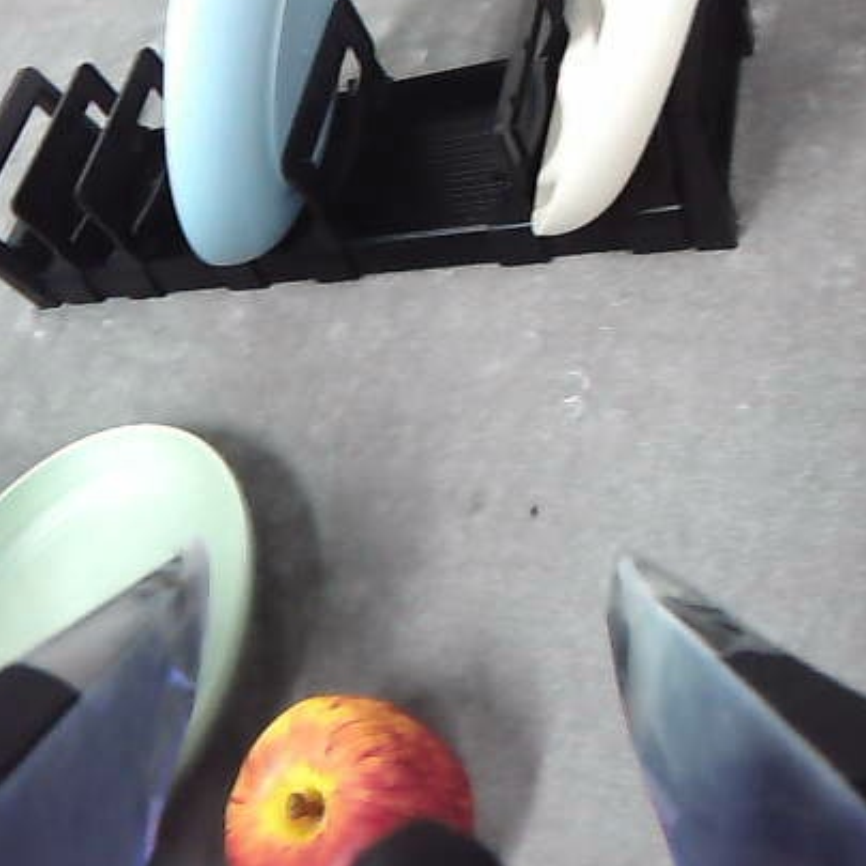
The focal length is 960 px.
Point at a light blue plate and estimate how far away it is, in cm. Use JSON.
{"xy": [255, 58], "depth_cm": 35.4}
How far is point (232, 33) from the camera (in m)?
0.339
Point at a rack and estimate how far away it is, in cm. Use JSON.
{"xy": [415, 159], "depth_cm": 48.2}
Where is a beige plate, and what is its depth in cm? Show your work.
Position in the image: (619, 39)
Opposite edges: (570, 39), (675, 68)
Span in the image = √((675 − 570)² + (68 − 39)²) = 109 px
True span ≈ 3.5 cm
Depth = focal length × true span ÷ span in the image = 960 × 3.5 ÷ 109 = 30.8 cm
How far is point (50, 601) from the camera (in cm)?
45.1
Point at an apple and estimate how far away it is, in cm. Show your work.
Position in the image: (341, 787)
Opposite edges: (226, 852), (437, 738)
Span in the image = √((437 − 226)² + (852 − 738)²) = 240 px
True span ≈ 7.0 cm
Depth = focal length × true span ÷ span in the image = 960 × 7.0 ÷ 240 = 28.0 cm
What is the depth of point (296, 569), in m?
0.401
